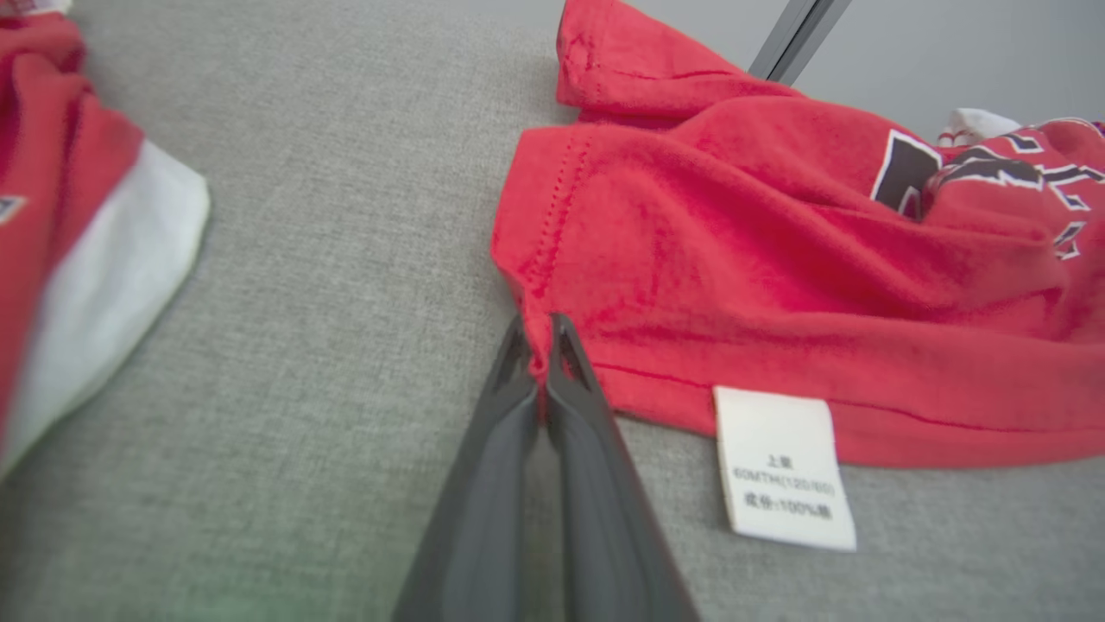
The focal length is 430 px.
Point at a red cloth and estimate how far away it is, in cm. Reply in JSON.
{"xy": [700, 231], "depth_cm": 11.3}
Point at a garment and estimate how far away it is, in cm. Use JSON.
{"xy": [105, 201], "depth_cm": 8.0}
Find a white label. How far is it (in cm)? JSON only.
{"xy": [777, 446], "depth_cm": 9.2}
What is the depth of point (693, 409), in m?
0.098
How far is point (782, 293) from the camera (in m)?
0.118
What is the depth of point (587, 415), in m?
0.073
